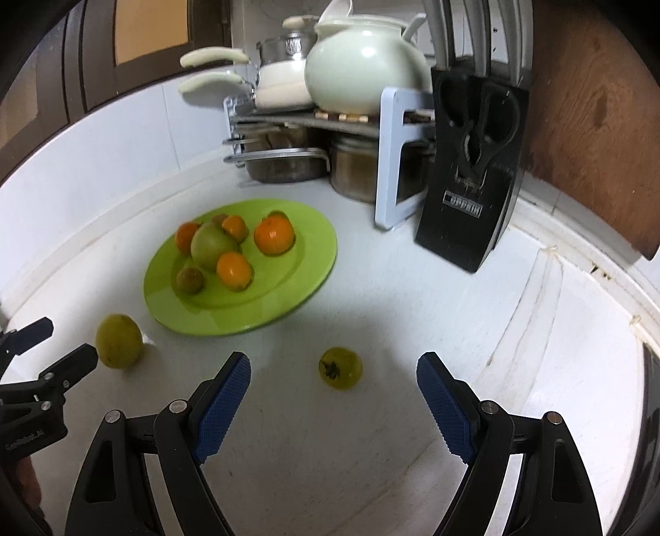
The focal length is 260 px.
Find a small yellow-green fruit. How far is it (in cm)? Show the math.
Location: (340, 368)
Opposite edges: (319, 360), (360, 376)
Size in pixels = √((360 - 319)² + (376 - 360)²) = 44 px
Physical size ≈ 2.9 cm
Depth = focal length × physical size / size in pixels = 260 × 2.9 / 44 = 17.1 cm
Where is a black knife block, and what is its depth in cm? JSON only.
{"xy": [450, 230], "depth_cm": 24.1}
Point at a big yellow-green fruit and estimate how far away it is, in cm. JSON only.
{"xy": [119, 340], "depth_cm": 15.0}
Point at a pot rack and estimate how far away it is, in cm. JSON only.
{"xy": [390, 172], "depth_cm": 23.4}
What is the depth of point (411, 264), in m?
0.260
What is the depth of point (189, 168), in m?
0.430
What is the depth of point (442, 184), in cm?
22.6
